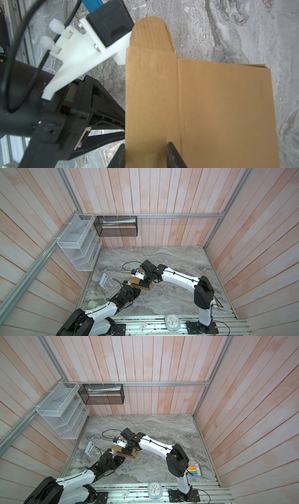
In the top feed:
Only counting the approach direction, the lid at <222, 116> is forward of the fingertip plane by 0.036 metres.
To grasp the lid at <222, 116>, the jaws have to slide right.
